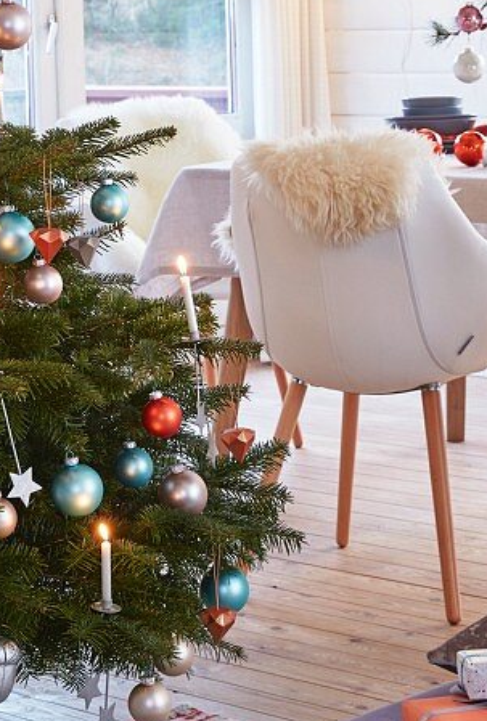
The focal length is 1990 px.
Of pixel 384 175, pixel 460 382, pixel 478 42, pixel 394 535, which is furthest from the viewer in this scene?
pixel 478 42

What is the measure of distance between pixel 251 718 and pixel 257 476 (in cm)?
44

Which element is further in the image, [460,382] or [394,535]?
[460,382]

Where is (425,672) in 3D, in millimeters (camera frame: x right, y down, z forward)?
(328, 563, 3657)

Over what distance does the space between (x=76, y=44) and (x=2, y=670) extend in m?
3.89

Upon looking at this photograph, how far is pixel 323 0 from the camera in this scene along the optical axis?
7.13m

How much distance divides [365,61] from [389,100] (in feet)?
0.55

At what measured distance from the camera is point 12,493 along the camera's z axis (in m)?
3.00

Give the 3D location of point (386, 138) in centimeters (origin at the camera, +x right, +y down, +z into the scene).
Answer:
(28, -44, 394)

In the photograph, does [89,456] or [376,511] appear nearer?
[89,456]

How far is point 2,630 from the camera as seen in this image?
3.05 m

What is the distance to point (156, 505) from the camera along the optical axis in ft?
10.4

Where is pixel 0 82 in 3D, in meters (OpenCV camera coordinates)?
(-0.40, -0.46, 3.24)

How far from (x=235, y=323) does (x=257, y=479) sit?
1.77 metres

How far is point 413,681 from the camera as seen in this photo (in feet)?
11.8

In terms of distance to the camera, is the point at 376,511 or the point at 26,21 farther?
the point at 376,511

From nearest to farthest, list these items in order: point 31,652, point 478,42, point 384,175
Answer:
1. point 31,652
2. point 384,175
3. point 478,42

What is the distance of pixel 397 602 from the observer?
13.5ft

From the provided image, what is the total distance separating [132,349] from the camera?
10.5 feet

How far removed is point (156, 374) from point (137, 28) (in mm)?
3829

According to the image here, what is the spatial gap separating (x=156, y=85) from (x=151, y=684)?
4083 millimetres

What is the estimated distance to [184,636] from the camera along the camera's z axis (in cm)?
312

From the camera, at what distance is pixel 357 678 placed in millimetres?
3634
